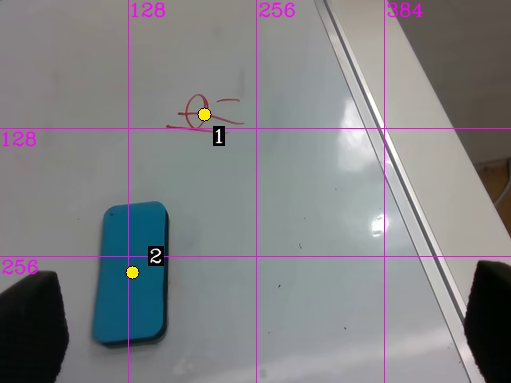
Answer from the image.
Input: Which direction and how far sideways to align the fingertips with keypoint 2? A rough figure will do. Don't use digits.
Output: ninety-one millimetres left
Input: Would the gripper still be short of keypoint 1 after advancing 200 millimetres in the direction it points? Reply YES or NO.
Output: YES
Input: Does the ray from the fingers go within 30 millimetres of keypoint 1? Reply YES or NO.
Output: NO
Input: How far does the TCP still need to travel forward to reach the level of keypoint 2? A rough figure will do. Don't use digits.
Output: two hundred twenty-four millimetres
